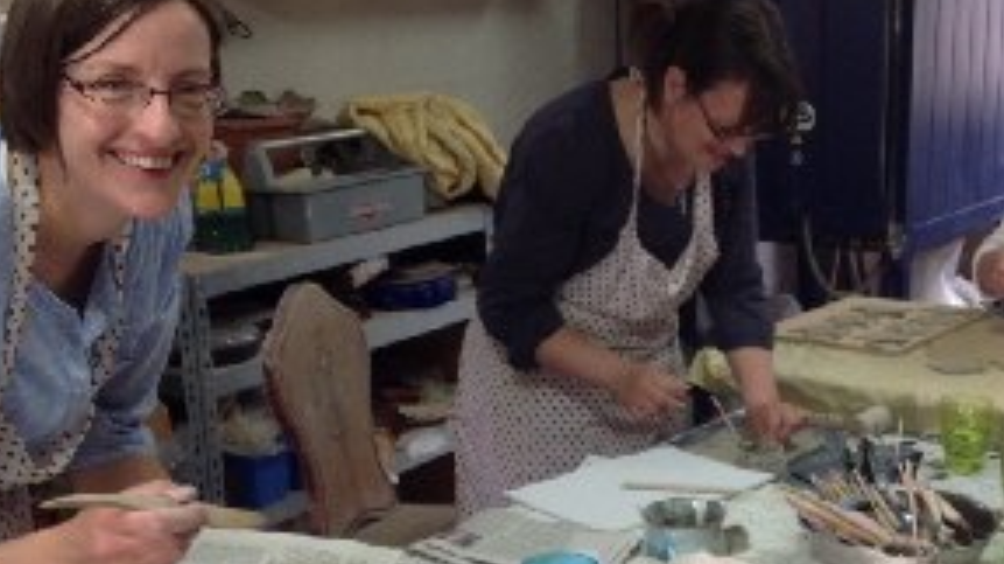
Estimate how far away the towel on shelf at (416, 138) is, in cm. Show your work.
Opposite edges: (369, 96), (492, 200)
True span ≈ 36.0 cm
Span in the image = √((492 - 369)² + (200 - 96)²) = 161 px
Focal length ≈ 1550 px
Distance from the camera = focal length × true span / span in the image = 1550 × 36.0 / 161 = 346.6 cm
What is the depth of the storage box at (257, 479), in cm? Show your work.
Opposite edges: (224, 479), (299, 479)
True span ≈ 14.9 cm
Span in the image = 299 - 224 = 75 px
Distance from the camera = focal length × true span / span in the image = 1550 × 14.9 / 75 = 307.9 cm
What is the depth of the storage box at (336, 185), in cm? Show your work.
Opposite edges: (248, 205), (424, 174)
True span ≈ 36.7 cm
Span in the image = √((424 - 248)² + (205 - 174)²) = 179 px
Distance from the camera = focal length × true span / span in the image = 1550 × 36.7 / 179 = 317.8 cm
